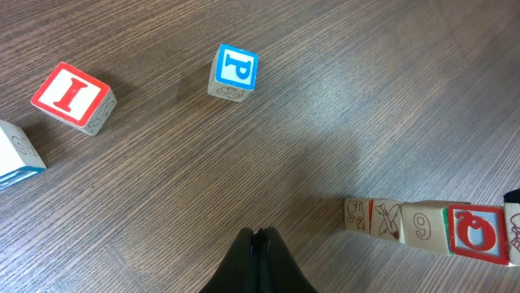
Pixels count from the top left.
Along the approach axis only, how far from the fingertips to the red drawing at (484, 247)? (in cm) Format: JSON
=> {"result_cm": 3.4}
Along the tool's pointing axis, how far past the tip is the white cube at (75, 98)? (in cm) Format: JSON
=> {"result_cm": 7.8}
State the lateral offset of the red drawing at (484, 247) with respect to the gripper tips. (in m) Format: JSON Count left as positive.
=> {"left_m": -0.123}
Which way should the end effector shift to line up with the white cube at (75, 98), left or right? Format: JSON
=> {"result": "left"}
